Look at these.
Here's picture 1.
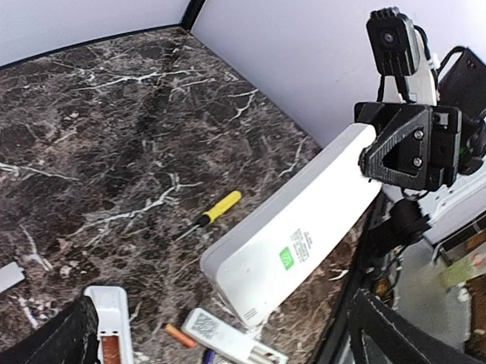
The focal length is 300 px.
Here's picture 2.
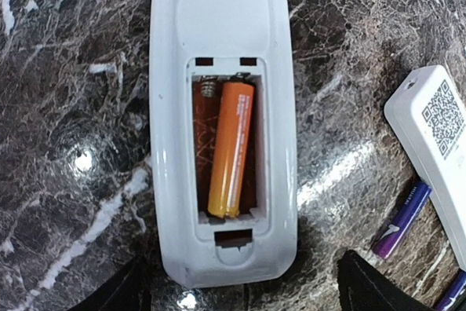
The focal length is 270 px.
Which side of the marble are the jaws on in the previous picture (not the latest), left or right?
Right.
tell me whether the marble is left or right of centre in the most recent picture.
Right.
